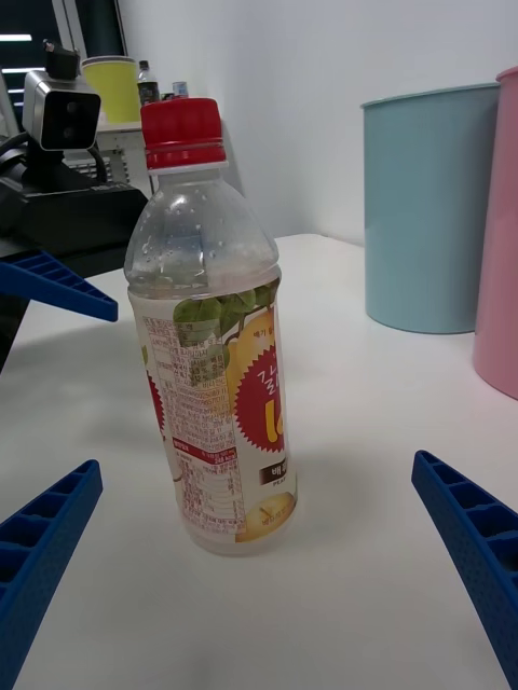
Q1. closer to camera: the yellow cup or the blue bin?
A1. That's the blue bin.

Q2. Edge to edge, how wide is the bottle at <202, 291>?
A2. About 59mm.

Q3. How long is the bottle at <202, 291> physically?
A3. I'd guess 203mm.

